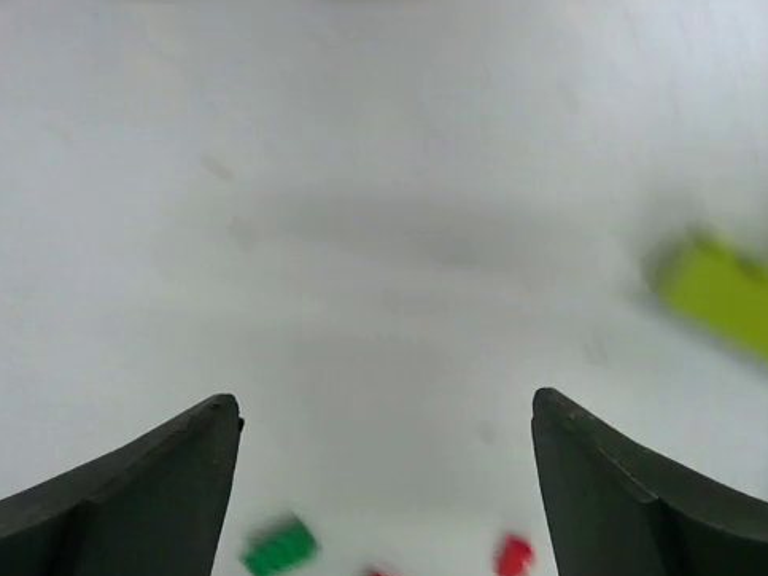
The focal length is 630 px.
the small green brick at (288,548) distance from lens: 10.5 inches
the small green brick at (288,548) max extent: 1.3 inches
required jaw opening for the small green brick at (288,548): 0.7 inches
